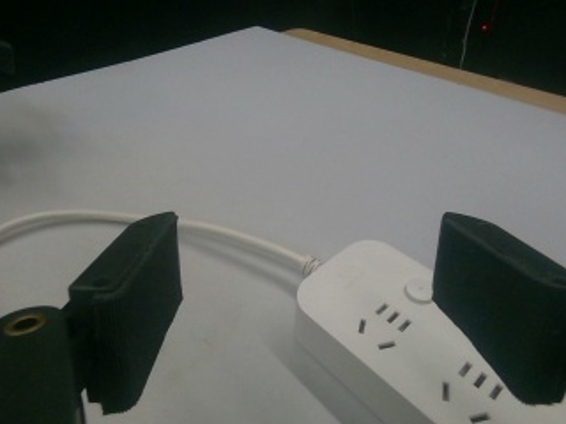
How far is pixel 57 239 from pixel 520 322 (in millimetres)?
287

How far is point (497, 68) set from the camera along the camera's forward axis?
66.27 inches

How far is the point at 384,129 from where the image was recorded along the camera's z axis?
387 mm

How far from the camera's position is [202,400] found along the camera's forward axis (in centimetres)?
18.3

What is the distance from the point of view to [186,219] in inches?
10.41

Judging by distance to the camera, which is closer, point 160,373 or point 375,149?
point 160,373

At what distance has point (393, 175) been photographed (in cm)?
32.6

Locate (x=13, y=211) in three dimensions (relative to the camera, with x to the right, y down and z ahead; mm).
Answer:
(-218, -1, 298)

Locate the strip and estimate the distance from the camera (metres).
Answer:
(395, 340), 0.174 metres

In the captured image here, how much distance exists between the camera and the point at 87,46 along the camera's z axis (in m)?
0.925

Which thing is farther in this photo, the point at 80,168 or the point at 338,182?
the point at 80,168

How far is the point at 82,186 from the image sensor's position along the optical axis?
32.2 centimetres

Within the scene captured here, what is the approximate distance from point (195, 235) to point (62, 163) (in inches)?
7.01

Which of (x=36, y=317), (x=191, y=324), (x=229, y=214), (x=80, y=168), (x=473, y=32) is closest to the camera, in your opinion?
(x=36, y=317)

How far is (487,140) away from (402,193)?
12.6cm

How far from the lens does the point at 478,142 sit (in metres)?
0.365

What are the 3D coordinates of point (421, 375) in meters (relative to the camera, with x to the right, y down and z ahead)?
(0.057, 0.067, 0.161)

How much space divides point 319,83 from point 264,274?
32.0 centimetres
